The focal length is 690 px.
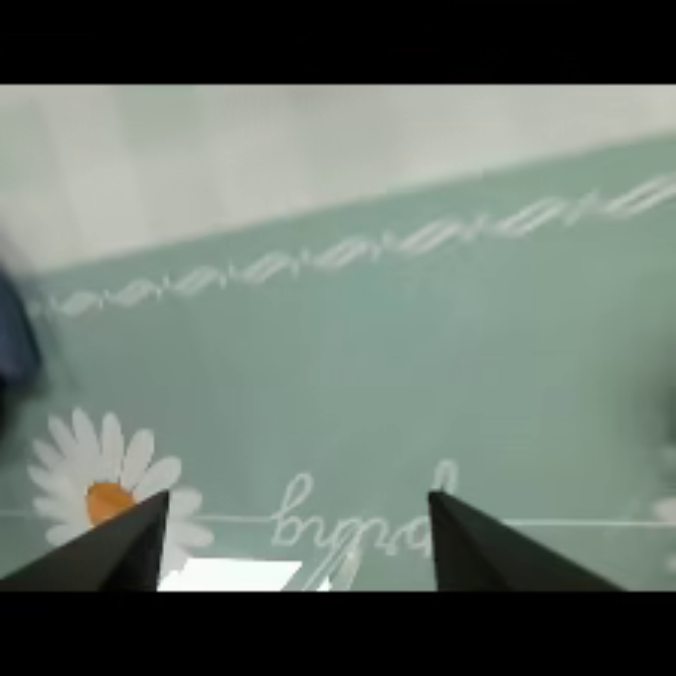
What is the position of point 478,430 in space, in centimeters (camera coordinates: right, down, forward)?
(7.2, 2.1, 26.9)

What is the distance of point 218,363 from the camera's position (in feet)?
1.032

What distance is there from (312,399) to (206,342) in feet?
0.184

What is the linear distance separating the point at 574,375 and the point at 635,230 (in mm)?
53

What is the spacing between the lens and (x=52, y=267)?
339 mm

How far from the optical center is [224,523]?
34.5cm

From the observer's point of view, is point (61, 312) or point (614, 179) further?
point (61, 312)

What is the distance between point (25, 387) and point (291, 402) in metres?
0.162

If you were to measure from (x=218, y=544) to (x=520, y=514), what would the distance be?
0.503 feet

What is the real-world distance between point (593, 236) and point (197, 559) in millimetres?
246

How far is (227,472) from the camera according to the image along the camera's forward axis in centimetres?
33.3

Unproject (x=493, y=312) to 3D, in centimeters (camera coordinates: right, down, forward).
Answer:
(7.3, -2.3, 25.2)

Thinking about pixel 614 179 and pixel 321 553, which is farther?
pixel 321 553

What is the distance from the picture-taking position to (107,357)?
343mm

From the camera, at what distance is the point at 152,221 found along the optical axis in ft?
1.003

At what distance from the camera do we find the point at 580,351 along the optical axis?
243 millimetres

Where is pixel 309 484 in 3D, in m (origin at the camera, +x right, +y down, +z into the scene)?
(0.007, 0.050, 0.314)

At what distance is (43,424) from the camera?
380mm

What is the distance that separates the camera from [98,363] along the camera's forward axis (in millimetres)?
347

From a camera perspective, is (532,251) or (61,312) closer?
(532,251)

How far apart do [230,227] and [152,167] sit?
0.147ft
